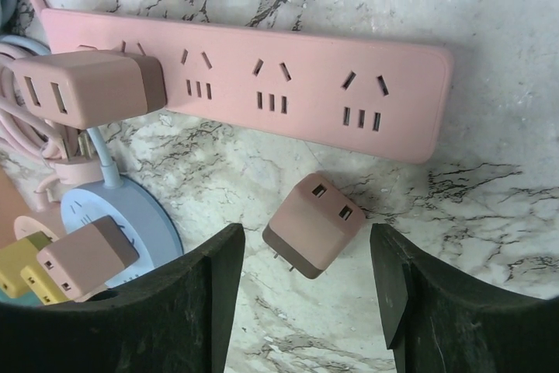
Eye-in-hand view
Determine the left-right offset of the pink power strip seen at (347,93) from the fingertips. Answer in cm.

Looks like 1.7 centimeters right.

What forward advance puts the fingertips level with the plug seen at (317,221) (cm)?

1.5 centimeters in the pointing direction.

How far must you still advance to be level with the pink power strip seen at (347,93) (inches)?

1.3 inches in the pointing direction.

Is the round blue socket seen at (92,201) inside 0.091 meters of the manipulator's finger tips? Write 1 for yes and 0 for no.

0

